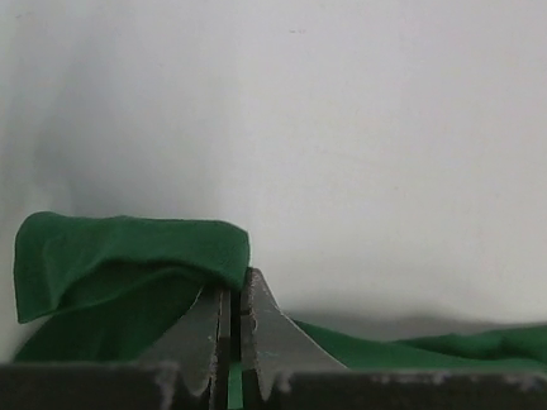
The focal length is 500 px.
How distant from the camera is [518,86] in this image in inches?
13.29

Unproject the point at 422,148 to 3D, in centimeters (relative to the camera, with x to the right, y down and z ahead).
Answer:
(9.1, -3.4, 31.0)

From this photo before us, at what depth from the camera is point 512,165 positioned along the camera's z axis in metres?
0.338

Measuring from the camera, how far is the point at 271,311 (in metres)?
0.106

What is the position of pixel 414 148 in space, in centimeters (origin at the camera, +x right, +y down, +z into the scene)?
(8.5, -3.4, 30.8)

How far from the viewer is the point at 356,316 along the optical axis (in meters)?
0.297

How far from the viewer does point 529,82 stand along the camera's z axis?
1.120 ft

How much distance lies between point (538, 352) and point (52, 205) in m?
0.321

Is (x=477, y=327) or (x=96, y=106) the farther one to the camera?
(x=477, y=327)

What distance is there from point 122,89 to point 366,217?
0.155m

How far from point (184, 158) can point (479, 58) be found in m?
0.202

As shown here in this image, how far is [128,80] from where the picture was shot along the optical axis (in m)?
0.243

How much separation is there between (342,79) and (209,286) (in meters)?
0.195

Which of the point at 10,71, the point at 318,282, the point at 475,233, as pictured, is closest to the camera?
the point at 10,71

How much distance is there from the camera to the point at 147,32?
245mm

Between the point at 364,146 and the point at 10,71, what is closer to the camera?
the point at 10,71

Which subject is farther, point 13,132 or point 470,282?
point 470,282

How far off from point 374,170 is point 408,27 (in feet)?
0.290

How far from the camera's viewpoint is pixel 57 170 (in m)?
0.232

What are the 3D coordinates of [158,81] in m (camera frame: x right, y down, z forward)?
(-0.058, -0.062, 0.248)

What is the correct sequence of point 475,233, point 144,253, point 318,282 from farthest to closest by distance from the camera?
point 475,233 → point 318,282 → point 144,253

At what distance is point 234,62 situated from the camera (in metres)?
0.263

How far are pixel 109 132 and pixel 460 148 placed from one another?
0.704 feet
